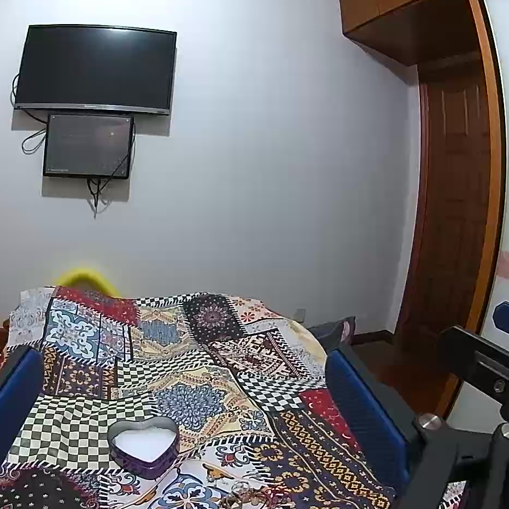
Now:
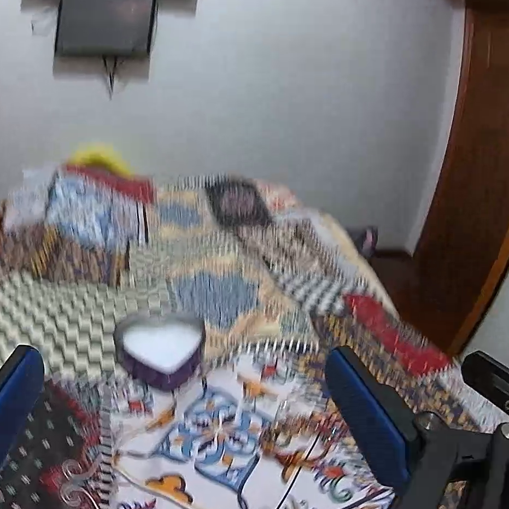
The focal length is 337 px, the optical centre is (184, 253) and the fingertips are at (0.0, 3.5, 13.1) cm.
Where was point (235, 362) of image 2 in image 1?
[202, 454]
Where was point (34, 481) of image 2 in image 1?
out of view
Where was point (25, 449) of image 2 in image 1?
out of view
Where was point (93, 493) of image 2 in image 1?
out of view
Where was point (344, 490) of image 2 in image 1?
out of view
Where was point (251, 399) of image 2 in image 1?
[213, 480]
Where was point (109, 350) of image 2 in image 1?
[104, 448]
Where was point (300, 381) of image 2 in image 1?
[254, 465]
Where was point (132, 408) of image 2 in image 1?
[123, 490]
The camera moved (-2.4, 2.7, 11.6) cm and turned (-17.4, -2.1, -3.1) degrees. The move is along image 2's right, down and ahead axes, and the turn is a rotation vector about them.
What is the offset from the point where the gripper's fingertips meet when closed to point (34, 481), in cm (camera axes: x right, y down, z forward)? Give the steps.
Match in image 1: out of view, so can't triangulate
Estimated depth ≈ 20.1 cm
Right of the camera ≈ -11.9 cm
Down from the camera ≈ 18.0 cm
Offset = (right, down, depth) - fingertips = (-11.9, 18.0, 20.1) - (0.0, 3.5, 13.1) = (-11.9, 14.5, 7.0) cm
Between the fingers? no
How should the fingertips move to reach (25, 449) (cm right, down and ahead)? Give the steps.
Match in image 1: out of view, so can't triangulate
Estimated depth ≈ 22.8 cm
Right of the camera ≈ -13.5 cm
Down from the camera ≈ 16.7 cm
Offset = (right, down, depth) - fingertips = (-13.5, 16.7, 22.8) - (0.0, 3.5, 13.1) = (-13.5, 13.2, 9.7) cm
Between the fingers? no
